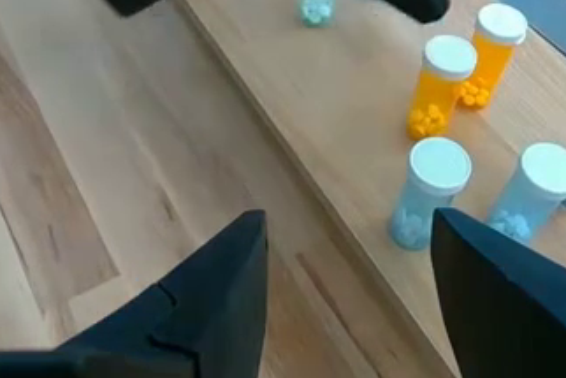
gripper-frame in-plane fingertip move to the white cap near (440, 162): Right by 0.046 meters, down by 0.041 meters.
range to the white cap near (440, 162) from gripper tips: 0.141 meters.
